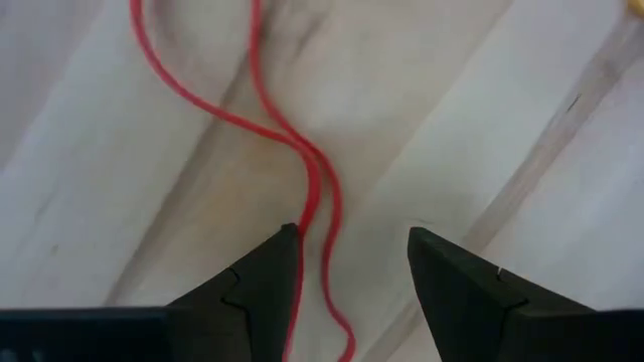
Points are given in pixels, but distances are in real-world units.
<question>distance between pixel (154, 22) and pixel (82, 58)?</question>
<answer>1.7cm</answer>
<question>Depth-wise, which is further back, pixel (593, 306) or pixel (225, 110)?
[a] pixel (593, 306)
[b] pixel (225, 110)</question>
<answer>[a]</answer>
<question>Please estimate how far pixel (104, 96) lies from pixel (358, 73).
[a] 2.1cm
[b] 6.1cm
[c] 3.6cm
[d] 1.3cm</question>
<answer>[b]</answer>
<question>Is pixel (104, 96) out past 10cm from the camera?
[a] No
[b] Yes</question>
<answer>[a]</answer>
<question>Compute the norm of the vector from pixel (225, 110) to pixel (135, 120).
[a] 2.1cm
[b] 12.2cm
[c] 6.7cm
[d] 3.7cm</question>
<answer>[a]</answer>
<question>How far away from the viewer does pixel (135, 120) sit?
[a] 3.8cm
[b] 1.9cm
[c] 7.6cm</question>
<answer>[c]</answer>
